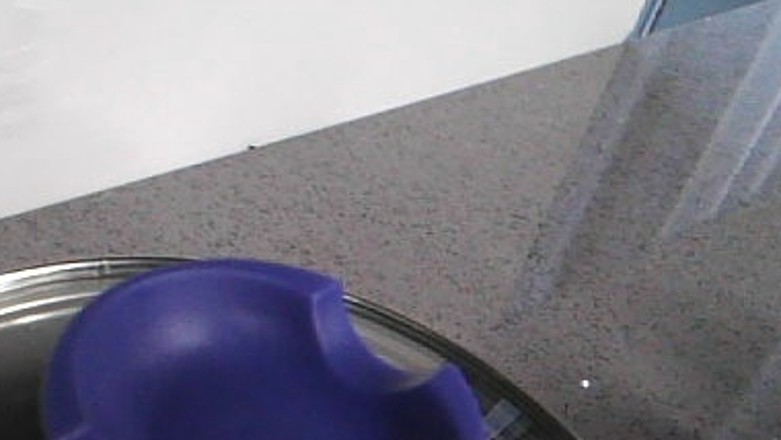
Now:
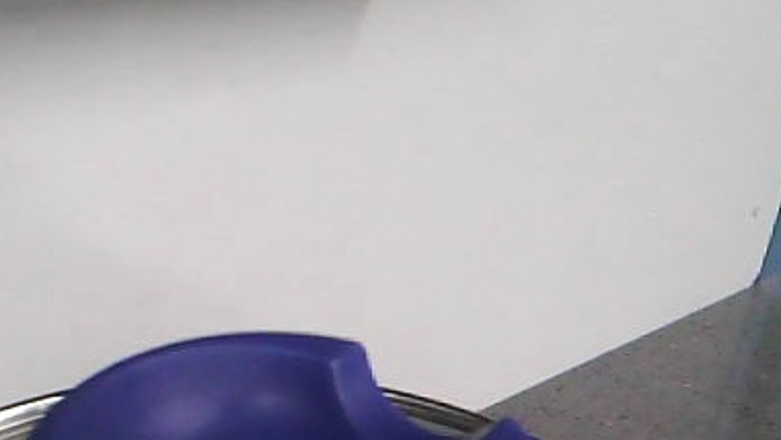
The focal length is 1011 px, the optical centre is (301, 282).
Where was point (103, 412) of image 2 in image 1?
moved
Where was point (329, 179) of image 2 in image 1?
out of view
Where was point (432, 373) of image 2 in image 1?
[300, 69]
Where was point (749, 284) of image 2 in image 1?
[622, 38]
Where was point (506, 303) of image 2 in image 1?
[384, 6]
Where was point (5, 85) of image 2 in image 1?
out of view
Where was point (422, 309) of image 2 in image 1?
out of view
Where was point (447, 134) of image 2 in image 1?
out of view
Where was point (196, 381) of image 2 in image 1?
moved
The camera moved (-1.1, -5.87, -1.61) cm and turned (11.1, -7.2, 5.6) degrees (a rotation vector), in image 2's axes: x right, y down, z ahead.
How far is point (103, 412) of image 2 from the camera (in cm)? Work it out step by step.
Match in image 1: it moved, so can't triangulate
Depth by eye ~ 12.3 cm
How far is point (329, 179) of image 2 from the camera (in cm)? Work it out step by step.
Match in image 1: out of view, so can't triangulate
Depth by eye ~ 43.3 cm
